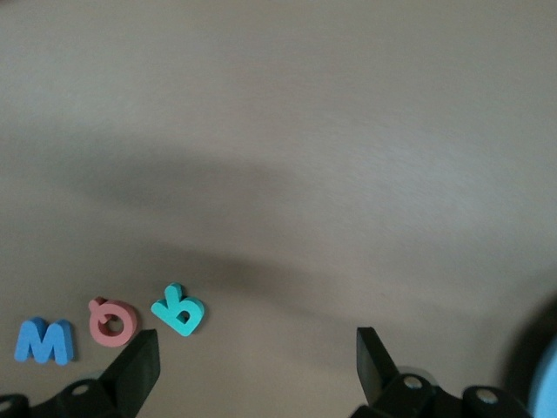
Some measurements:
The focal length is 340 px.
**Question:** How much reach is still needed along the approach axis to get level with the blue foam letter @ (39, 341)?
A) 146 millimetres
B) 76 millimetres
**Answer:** B

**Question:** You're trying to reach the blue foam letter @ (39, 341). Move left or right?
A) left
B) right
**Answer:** A

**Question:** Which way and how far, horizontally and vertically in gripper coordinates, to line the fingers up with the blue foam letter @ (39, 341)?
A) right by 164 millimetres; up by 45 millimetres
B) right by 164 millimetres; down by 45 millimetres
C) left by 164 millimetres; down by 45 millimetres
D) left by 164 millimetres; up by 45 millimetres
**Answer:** C

